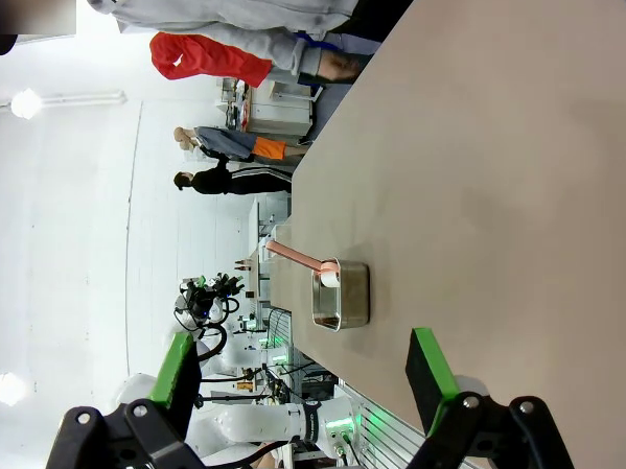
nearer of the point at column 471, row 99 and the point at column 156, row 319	The point at column 471, row 99.
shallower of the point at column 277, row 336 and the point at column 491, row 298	The point at column 491, row 298.
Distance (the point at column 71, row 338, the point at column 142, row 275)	1.36 m.
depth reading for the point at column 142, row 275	4.69 m.
